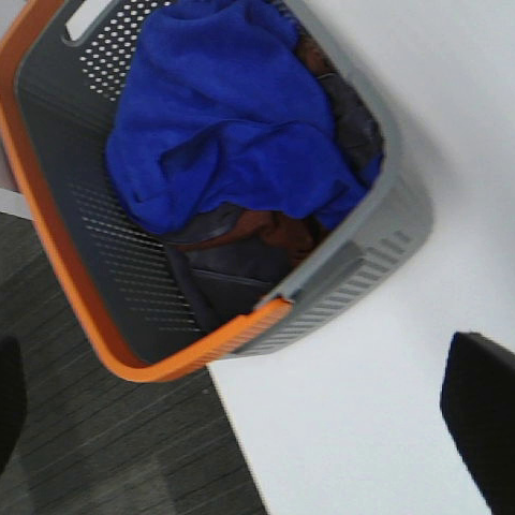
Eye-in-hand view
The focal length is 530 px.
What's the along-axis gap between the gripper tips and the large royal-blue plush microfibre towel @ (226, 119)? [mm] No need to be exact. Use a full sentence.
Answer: Along the gripper's pointing direction, the large royal-blue plush microfibre towel @ (226, 119) lies ahead of the fingertips by 390 millimetres.
